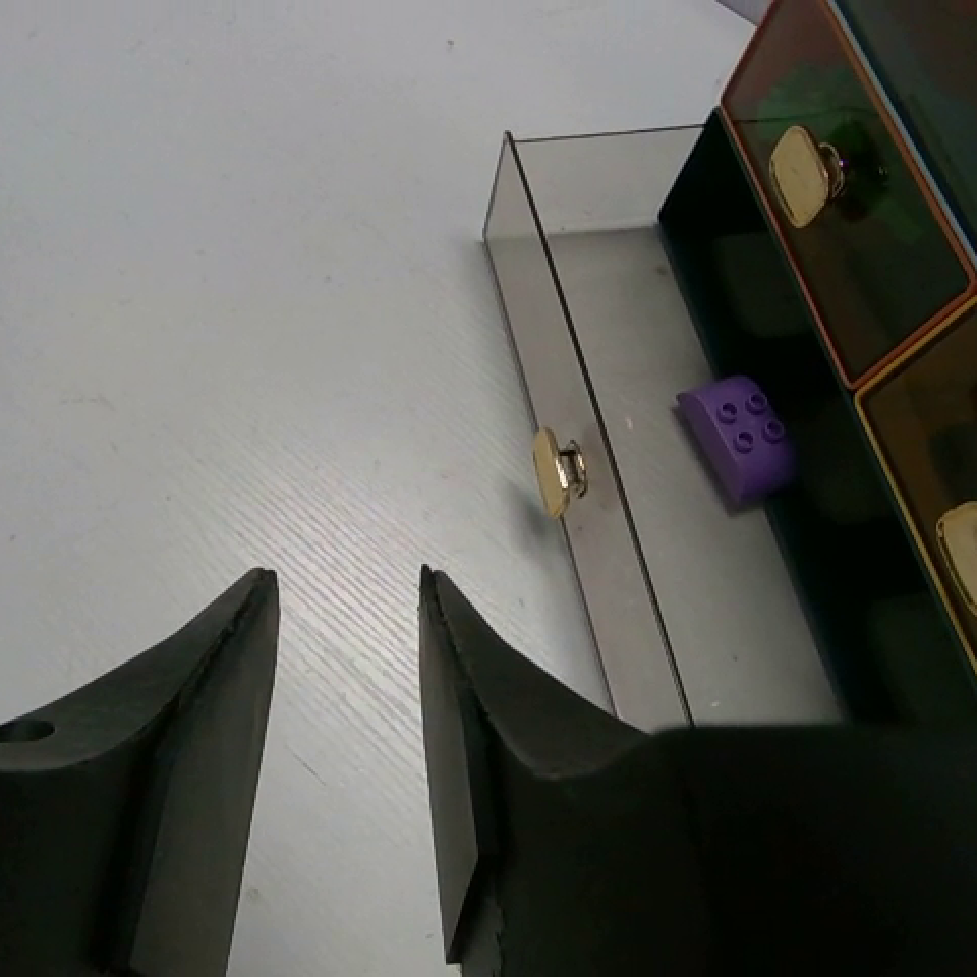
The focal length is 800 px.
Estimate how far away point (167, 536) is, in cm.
37.0
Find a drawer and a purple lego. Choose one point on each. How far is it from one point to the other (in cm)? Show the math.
Drawer: at (872, 245), depth ≈ 30.1 cm
Purple lego: at (731, 418), depth ≈ 38.1 cm
Difference in the image plane ≈ 6.1 cm
Depth difference = 38.1 - 30.1 = 8.0 cm
Total distance = √(difference in the image plane² + depth difference²) = √(6.1² + 8.0²) = 10.1 cm
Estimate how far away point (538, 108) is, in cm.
48.8
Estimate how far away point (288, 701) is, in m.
0.346
